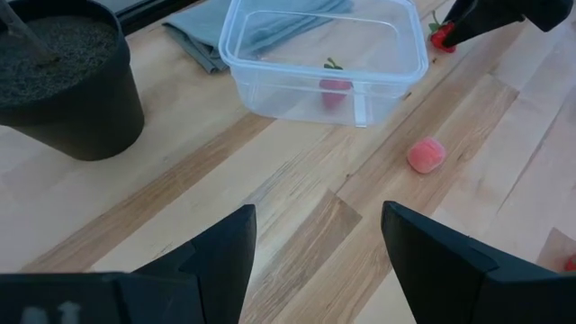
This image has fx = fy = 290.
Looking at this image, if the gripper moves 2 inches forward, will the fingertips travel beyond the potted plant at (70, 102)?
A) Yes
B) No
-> B
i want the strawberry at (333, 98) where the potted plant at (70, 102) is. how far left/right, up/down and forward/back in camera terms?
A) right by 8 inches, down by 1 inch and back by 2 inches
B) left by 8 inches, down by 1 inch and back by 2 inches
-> B
